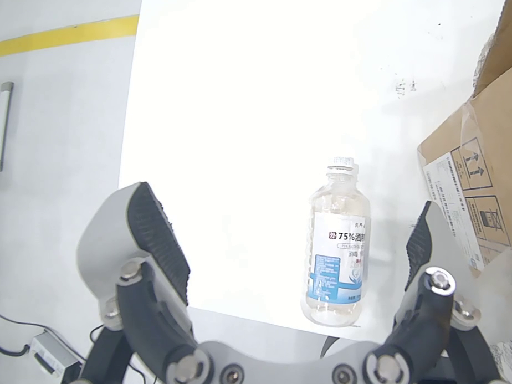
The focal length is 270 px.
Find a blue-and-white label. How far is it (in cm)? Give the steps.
Location: (339, 236)
Edge pixels: (333, 302), (341, 215)
Apparent size = sqrt((341 - 333)^2 + (302 - 215)^2) = 87 px
Actual size: about 8.8 cm
Depth = focal length * actual size / apparent size = 270 * 8.8 / 87 = 27.3 cm
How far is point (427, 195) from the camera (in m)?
0.310
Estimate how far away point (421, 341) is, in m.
0.069
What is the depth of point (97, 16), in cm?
119.0
